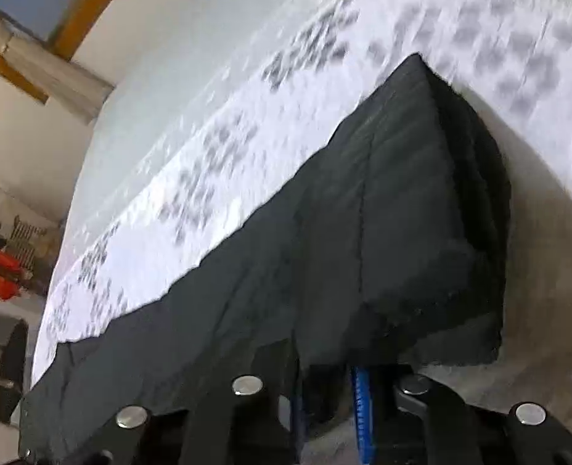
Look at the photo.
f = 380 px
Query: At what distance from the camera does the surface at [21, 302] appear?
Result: Approx. 2036 millimeters
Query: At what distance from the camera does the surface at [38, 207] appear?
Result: Approx. 2558 millimeters
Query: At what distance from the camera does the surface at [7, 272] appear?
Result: Approx. 1945 millimeters
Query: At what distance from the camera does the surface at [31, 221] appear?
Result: Approx. 2402 millimeters
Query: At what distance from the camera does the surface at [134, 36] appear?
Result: Approx. 1819 millimeters
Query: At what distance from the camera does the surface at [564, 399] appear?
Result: Approx. 122 millimeters
